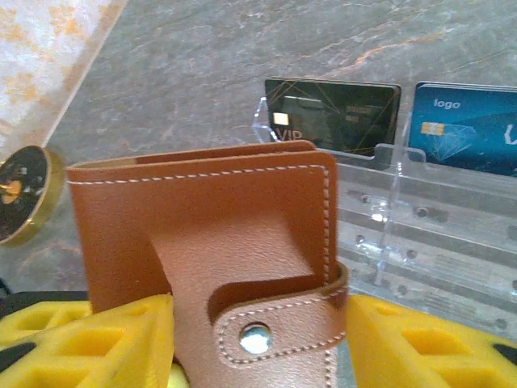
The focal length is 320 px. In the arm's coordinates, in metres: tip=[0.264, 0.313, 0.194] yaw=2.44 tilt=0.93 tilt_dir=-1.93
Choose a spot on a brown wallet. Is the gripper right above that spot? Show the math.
Brown wallet: pixel (224, 228)
Spot straight below the gripper: (263, 310)
Offset right in the picture ≈ -0.003 m
Offset up in the picture ≈ 0.020 m
Picture right, in the arm's axes = (cos(yaw), sin(yaw)) = (cos(2.44), sin(2.44)) = (-0.764, 0.645)
Picture up, in the arm's axes = (-sin(yaw), cos(yaw)) = (-0.645, -0.764)
Move = offset right · picture right + offset up · picture up = -0.003 · (-0.764, 0.645) + 0.020 · (-0.645, -0.764) = (-0.011, -0.017) m
Goal = tip + move = (0.264, 0.313) + (-0.011, -0.017) = (0.253, 0.296) m
Length of the move = √((-0.011)² + (-0.017)²) = 0.02025 m
Lined up (within 0.02 m)? 0.02025 ≥ 0.02, so no
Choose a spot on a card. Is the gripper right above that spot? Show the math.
Card: pixel (347, 117)
Spot straight below the gripper: (263, 310)
Offset right in the picture ≈ 0.023 m
Offset up in the picture ≈ 0.114 m
Picture right, in the arm's axes = (cos(yaw), sin(yaw)) = (cos(2.44), sin(2.44)) = (-0.764, 0.645)
Picture up, in the arm's axes = (-sin(yaw), cos(yaw)) = (-0.645, -0.764)
Move = offset right · picture right + offset up · picture up = 0.023 · (-0.764, 0.645) + 0.114 · (-0.645, -0.764) = (-0.091, -0.072) m
Goal = tip + move = (0.264, 0.313) + (-0.091, -0.072) = (0.173, 0.241) m
Length of the move = √((-0.091)² + (-0.072)²) = 0.116 m
Lined up (within 0.02 m)? 0.116 ≥ 0.02, so no
